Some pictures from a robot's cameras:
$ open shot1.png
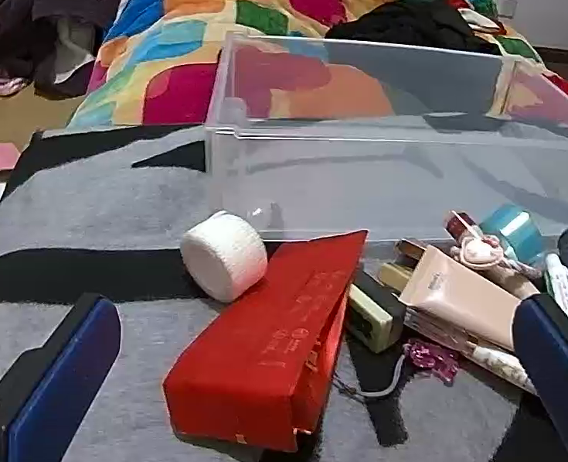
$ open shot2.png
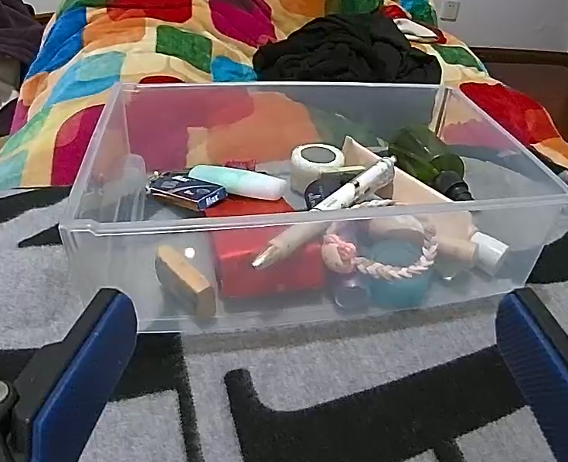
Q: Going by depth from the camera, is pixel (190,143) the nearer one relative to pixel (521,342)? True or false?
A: false
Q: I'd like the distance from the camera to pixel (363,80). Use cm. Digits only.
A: 71.6
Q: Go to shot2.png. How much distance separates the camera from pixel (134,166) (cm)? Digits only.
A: 32.6
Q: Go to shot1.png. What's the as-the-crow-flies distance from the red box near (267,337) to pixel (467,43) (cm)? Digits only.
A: 77.9
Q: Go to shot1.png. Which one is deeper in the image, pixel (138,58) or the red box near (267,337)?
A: pixel (138,58)
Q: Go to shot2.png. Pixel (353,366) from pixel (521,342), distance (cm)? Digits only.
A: 13.7
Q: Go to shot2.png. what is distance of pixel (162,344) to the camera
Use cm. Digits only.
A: 22.9
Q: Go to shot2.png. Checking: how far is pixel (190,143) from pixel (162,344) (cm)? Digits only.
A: 16.0
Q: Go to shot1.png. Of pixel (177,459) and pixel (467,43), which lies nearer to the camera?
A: pixel (177,459)
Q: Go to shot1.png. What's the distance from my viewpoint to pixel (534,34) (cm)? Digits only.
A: 192.5
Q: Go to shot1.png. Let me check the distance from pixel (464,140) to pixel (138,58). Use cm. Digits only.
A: 57.1
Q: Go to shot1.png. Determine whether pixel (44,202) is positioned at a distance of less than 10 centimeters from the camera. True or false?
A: false
